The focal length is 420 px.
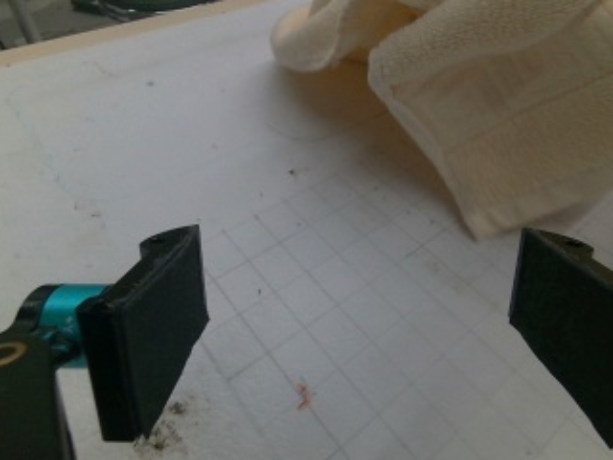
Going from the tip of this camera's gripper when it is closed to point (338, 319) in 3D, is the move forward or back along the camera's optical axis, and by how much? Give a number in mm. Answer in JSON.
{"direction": "forward", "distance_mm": 76}

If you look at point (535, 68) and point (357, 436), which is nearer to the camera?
point (357, 436)

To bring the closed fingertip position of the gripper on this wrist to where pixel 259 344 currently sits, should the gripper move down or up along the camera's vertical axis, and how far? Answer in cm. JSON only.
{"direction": "down", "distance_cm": 4.2}

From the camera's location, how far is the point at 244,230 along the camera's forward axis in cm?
22.4

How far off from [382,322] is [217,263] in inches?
3.37

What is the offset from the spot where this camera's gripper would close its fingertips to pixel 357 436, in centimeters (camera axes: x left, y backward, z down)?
(-0.6, -4.3, 7.0)

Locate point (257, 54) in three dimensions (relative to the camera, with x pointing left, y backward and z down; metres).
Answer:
(0.042, -0.362, -0.152)

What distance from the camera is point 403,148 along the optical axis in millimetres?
278

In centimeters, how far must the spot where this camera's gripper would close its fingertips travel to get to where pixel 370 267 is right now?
9.9

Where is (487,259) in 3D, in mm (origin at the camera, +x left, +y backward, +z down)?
(-95, -214, 16)

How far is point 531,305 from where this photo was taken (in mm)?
94

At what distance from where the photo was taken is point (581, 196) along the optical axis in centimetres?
20.3

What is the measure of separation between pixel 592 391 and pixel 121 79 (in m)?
0.354

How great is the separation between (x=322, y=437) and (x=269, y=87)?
0.258 meters

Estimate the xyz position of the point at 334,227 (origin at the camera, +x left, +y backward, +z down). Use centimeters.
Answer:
(-1.5, -22.8, -0.2)

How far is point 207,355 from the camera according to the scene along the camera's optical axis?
0.176 meters

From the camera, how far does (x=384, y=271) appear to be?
0.208 metres

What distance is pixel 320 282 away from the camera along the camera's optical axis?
7.99 inches

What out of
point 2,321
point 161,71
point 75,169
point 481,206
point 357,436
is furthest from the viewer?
point 161,71

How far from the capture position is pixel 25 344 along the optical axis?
66 millimetres

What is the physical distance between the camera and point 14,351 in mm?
64

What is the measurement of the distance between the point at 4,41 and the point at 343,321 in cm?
183.9

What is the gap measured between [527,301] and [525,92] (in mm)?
139

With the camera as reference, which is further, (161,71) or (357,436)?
(161,71)

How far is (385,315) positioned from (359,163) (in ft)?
0.361

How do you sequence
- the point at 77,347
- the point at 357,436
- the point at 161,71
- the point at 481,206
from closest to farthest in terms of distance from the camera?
the point at 77,347, the point at 357,436, the point at 481,206, the point at 161,71
